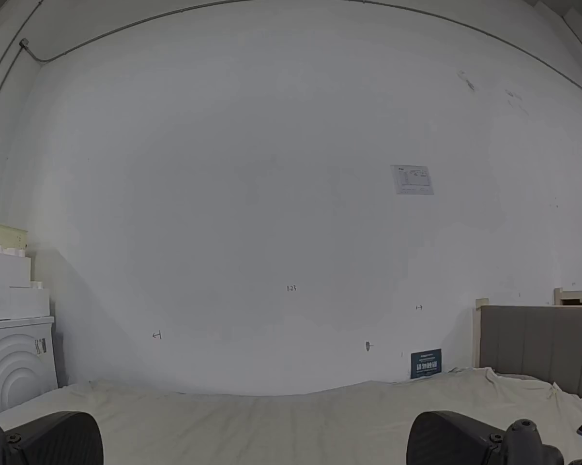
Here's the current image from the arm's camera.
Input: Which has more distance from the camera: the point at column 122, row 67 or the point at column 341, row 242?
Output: point at column 122, row 67
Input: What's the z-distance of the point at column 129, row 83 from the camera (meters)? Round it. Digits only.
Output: 1.5
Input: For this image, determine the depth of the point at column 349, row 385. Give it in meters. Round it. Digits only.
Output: 1.1
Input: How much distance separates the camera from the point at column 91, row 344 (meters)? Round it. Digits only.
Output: 1.1
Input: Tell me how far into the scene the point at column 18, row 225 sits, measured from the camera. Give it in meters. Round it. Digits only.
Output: 1.2
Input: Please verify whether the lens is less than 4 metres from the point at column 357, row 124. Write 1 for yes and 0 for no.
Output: 1
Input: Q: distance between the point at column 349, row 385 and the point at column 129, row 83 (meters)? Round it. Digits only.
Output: 2.2
